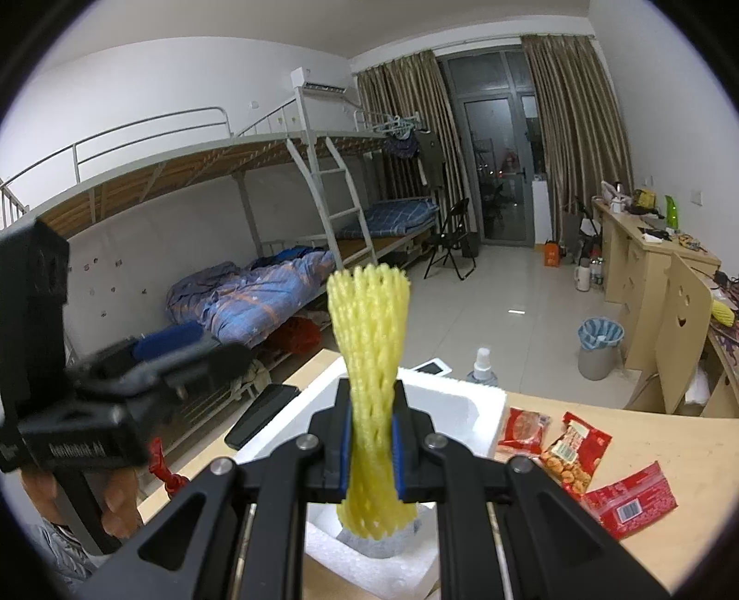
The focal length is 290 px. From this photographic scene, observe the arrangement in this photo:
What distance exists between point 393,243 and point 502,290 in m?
1.094

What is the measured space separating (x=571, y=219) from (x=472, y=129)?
5.548ft

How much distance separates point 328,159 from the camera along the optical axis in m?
3.050

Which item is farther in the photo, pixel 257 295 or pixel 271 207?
pixel 271 207

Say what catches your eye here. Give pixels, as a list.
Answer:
- net (370,333)

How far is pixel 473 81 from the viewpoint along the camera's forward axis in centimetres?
244.0

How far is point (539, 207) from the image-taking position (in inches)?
109.26

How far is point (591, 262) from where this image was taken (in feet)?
6.321

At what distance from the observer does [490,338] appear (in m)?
1.761

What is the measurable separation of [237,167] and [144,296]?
1.274 metres

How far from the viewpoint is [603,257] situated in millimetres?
1836

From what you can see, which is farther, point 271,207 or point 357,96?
point 357,96

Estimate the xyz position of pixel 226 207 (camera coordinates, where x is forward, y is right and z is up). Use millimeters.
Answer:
(2144, -1269, 941)

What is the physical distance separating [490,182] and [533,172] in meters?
0.590

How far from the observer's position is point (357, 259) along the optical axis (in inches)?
81.50

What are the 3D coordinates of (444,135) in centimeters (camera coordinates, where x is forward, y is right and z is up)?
(288.4, 90.7, 218.6)

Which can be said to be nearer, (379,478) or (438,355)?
(379,478)

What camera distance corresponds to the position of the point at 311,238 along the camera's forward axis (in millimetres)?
2007
